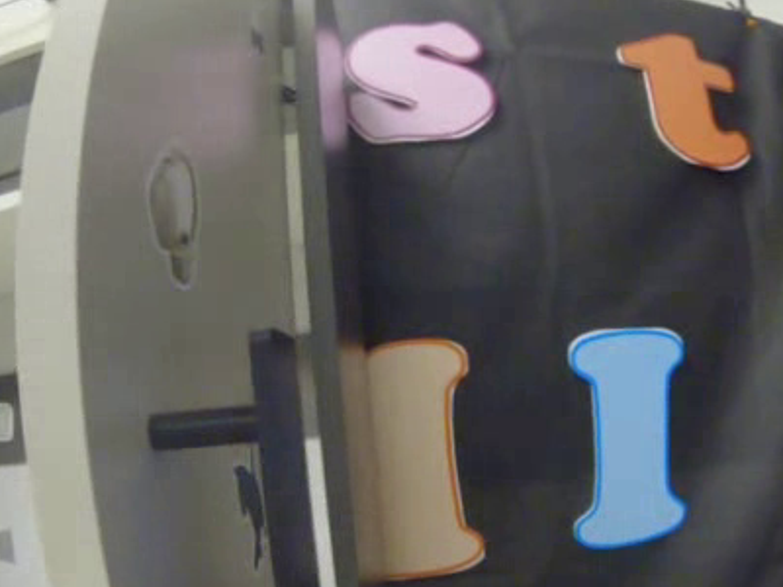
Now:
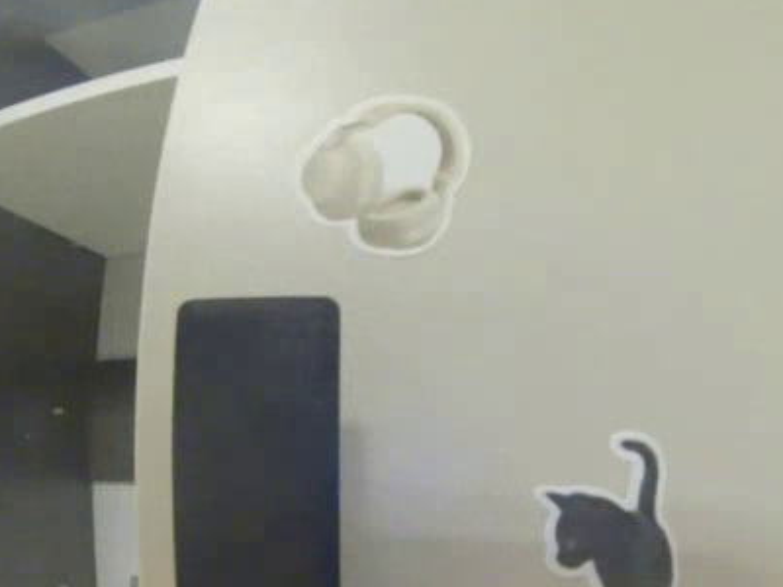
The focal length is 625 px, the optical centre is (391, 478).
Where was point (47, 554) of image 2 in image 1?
out of view
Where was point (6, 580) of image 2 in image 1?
out of view
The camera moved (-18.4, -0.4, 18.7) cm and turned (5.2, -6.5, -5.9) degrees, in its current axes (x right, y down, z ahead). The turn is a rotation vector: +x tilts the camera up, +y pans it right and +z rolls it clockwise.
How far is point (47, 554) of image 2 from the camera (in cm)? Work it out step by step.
Match in image 1: out of view, so can't triangulate
Depth ≈ 40.8 cm
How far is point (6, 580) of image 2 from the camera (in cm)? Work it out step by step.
Match in image 1: out of view, so can't triangulate
Depth ≈ 36.2 cm
